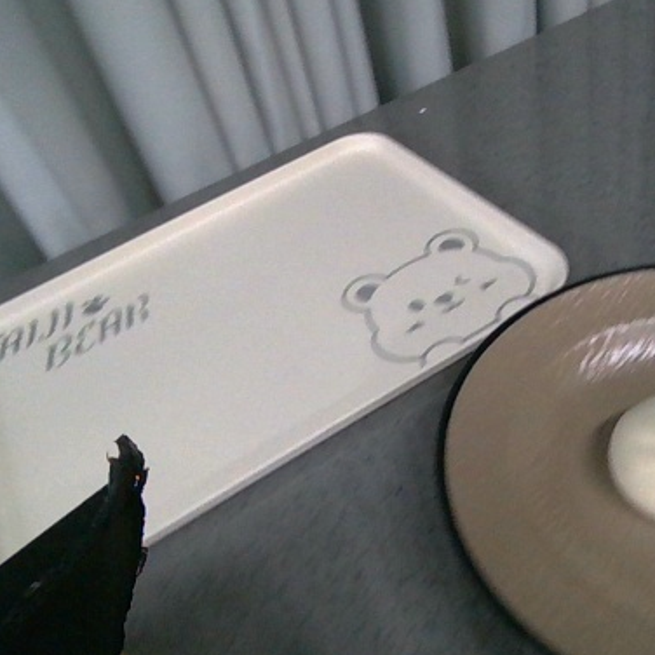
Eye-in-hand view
How much do the fingers need to go left or right to get in line with the tray near (234, 335)?
A: 9.3 centimeters to the left B: 9.3 centimeters to the right
Answer: A
Does the TCP fall short of the tray near (234, 335) after 80 centimeters along its heading?
A: No B: Yes
Answer: A
Fingertips to the bear drawing, what's the distance?
A: 36.2 centimeters B: 123.7 centimeters C: 66.9 centimeters D: 228.5 centimeters
Answer: A
